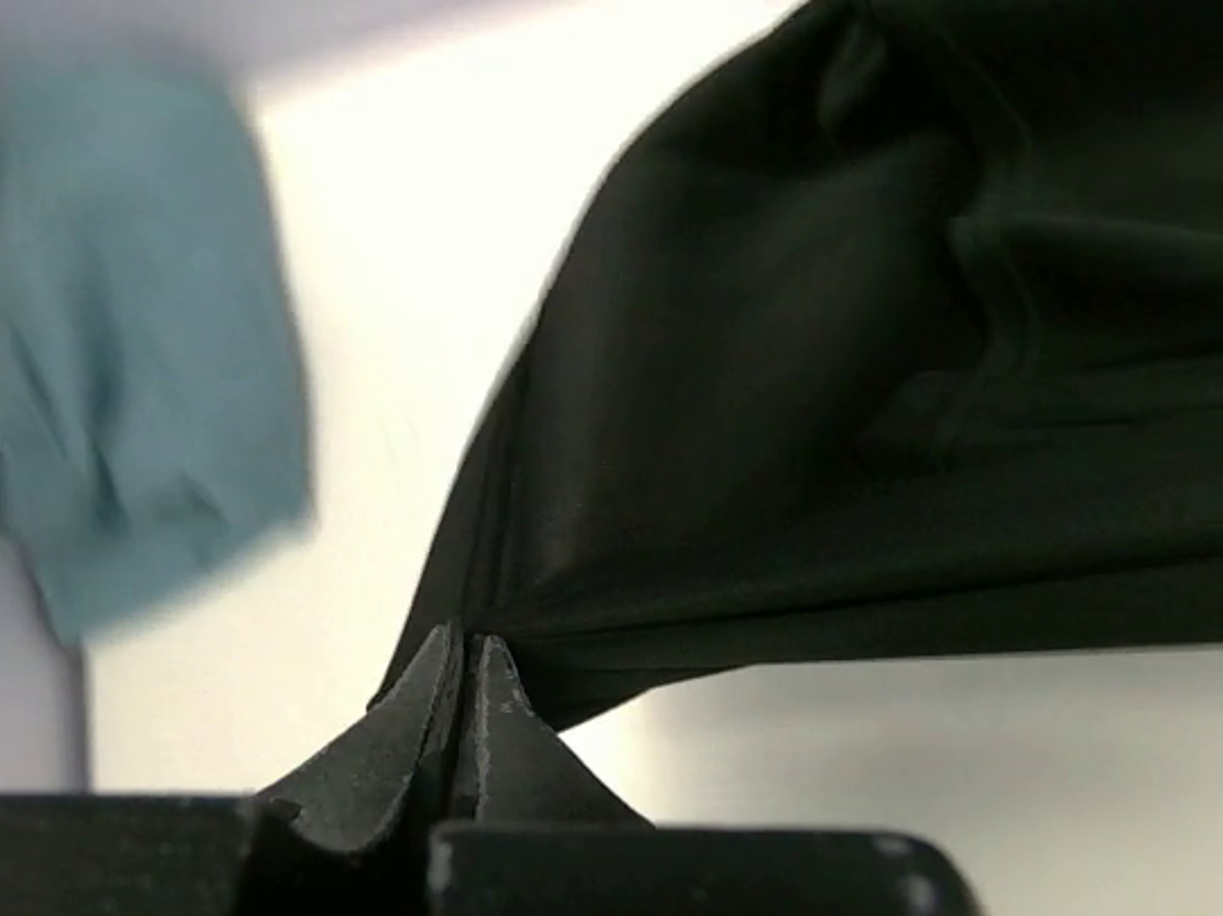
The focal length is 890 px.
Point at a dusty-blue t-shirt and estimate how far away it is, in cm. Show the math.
Position in the image: (127, 430)
Opposite edges: (67, 61), (174, 598)
Size in pixels = √((174 − 67)² + (598 − 61)²) = 548 px
Actual size ≈ 26.0 cm
Distance = focal length × actual size ÷ size in pixels = 890 × 26.0 ÷ 548 = 42.2 cm
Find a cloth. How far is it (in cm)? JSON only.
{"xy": [873, 385], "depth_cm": 28.3}
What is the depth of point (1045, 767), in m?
0.326
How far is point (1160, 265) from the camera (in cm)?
27.1
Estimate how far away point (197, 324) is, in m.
0.402
